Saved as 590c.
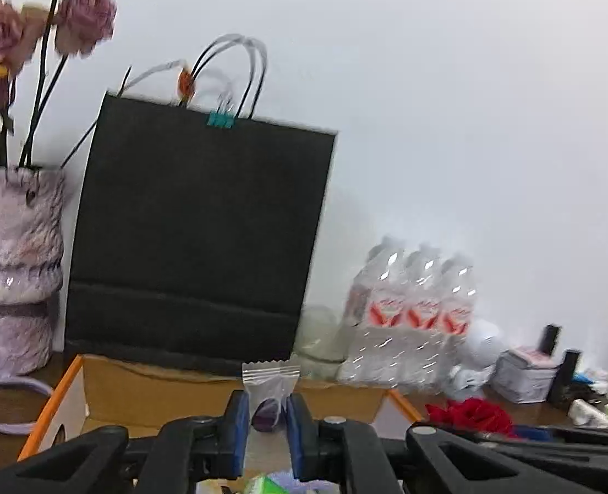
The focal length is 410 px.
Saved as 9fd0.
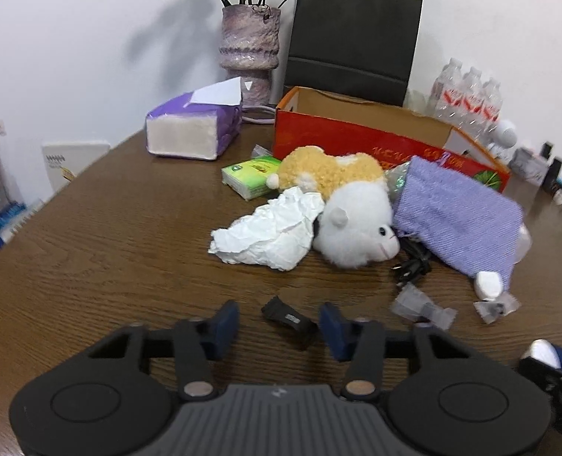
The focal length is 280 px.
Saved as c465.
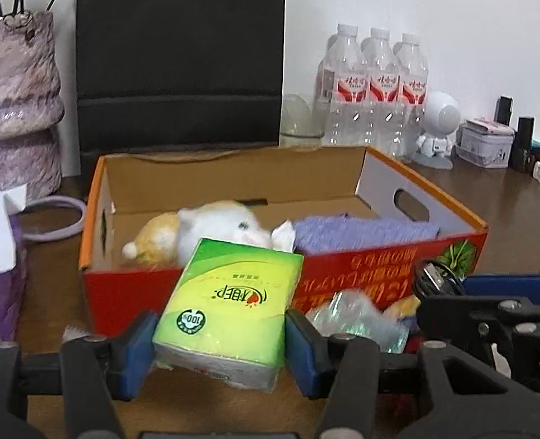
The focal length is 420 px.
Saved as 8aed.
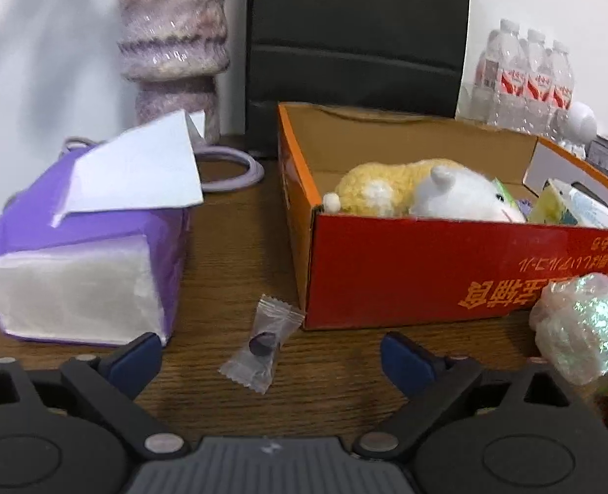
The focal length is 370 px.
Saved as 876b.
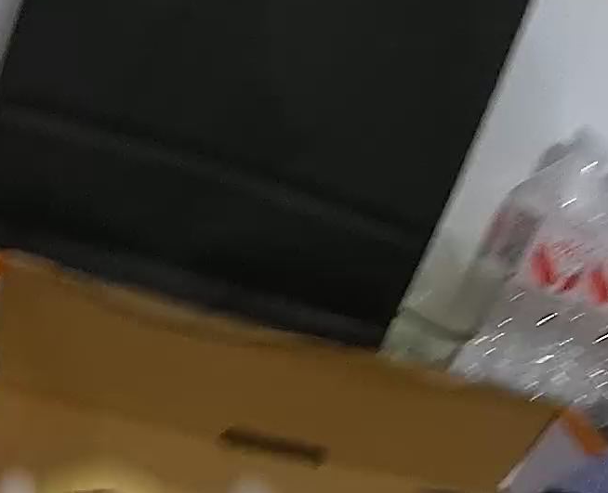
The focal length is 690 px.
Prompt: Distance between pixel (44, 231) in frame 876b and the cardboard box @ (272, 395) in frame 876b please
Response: About 14.8 cm.

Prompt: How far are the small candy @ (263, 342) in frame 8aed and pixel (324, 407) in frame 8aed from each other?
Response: About 4.2 cm.

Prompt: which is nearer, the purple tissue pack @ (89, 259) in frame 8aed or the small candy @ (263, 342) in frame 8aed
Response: The purple tissue pack.

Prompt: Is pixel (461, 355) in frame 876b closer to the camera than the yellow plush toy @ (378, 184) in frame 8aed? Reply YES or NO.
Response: NO.

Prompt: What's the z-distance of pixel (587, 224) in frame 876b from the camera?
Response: About 48.9 cm.

